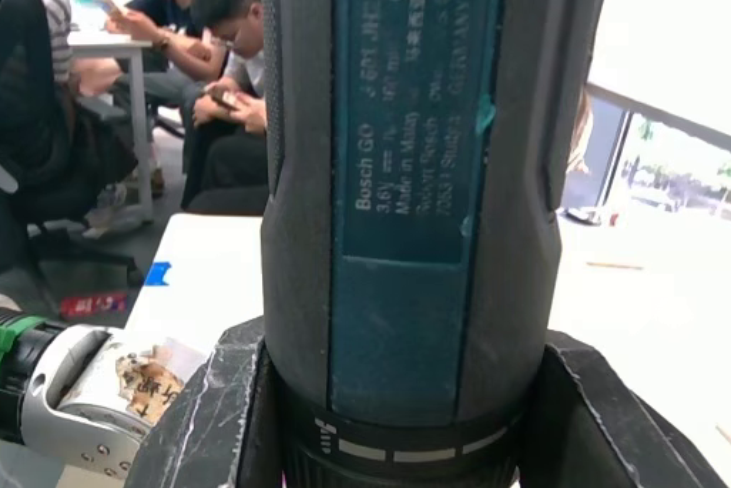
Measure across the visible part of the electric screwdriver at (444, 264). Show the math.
True size ≈ 3.5 cm
Opposite edges: (264, 264), (557, 264)
Apparent size = 557 - 264 = 293 px
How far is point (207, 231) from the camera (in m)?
0.565
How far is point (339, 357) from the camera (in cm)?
6.5
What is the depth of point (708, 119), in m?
0.909
